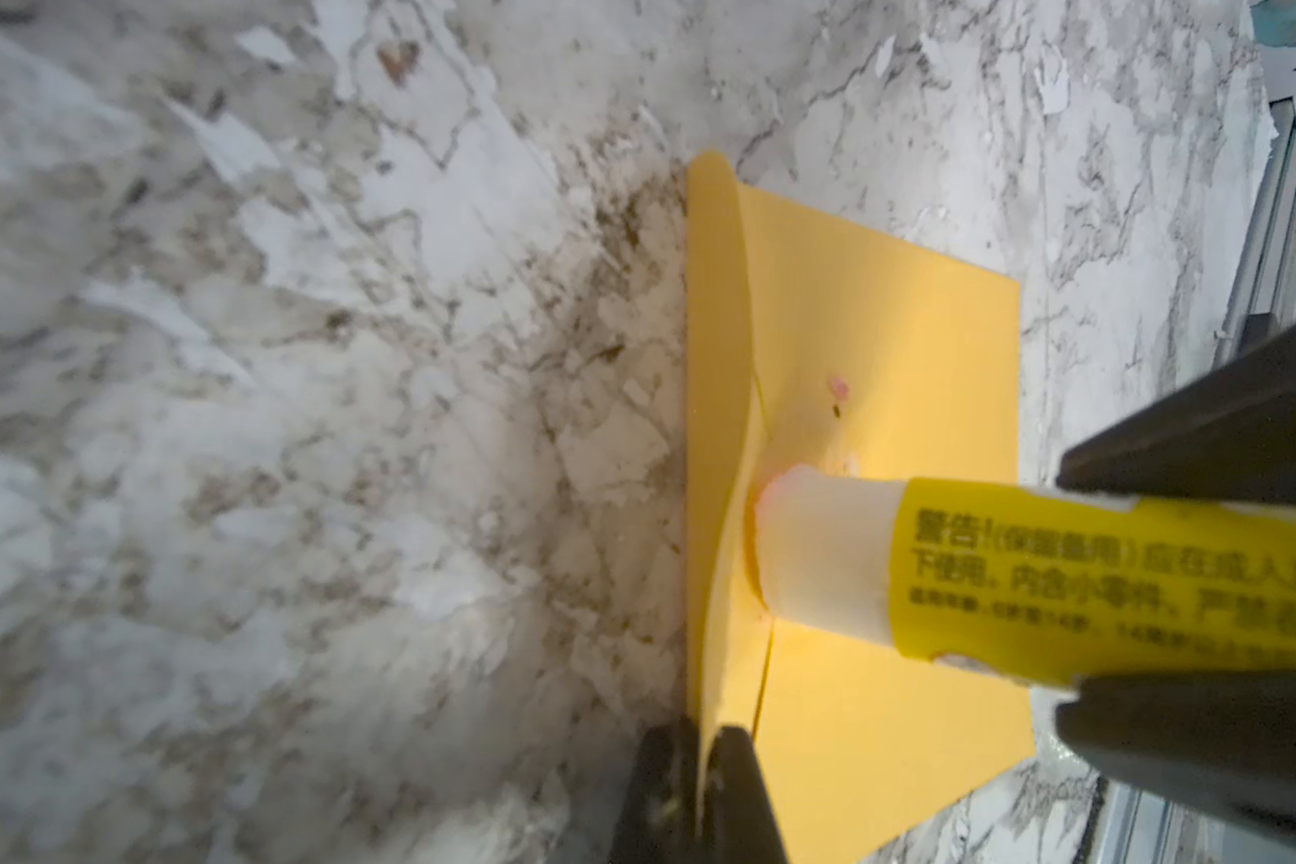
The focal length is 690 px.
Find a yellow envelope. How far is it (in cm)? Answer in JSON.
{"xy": [825, 310], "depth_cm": 12.2}
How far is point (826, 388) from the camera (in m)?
0.120
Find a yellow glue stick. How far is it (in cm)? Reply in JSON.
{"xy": [1034, 586], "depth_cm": 7.2}
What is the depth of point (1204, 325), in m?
0.296
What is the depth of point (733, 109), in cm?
11.5
